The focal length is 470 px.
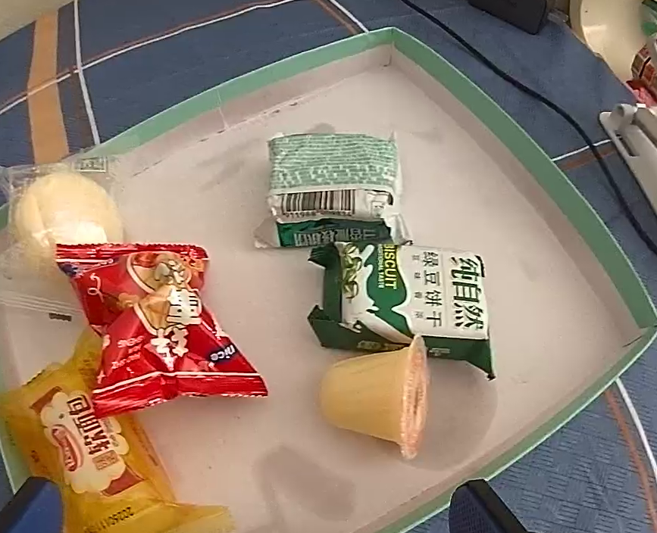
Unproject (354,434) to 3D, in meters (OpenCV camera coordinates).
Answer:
(0.012, 0.069, 0.185)

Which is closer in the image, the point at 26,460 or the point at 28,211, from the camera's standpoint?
the point at 26,460

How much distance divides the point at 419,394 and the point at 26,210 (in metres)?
0.187

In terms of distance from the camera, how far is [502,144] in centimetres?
24.3

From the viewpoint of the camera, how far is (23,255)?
17.4 cm

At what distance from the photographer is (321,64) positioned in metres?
0.266

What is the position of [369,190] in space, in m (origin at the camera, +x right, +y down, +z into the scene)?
(0.019, -0.034, 0.205)

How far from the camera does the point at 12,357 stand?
196 millimetres

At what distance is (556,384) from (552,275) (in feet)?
0.183

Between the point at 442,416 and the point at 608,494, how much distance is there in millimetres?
94

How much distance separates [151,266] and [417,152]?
0.157 m

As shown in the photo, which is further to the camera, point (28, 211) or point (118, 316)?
point (28, 211)

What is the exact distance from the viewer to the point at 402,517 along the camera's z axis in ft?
0.507

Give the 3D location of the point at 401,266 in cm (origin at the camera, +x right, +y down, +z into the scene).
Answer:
(3.0, -0.1, 19.1)

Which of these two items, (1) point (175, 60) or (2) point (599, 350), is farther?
(1) point (175, 60)

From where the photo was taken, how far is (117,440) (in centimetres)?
14.3

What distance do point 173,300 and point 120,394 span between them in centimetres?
3.9

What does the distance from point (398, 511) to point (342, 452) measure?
1.37 inches

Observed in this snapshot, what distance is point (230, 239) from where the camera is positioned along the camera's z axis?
228 mm

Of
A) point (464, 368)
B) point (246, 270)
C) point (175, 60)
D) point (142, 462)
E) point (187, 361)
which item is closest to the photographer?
point (142, 462)

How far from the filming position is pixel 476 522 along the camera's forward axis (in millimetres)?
87

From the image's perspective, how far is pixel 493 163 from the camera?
0.824 ft

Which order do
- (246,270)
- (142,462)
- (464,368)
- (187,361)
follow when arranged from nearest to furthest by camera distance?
(142,462) → (187,361) → (464,368) → (246,270)
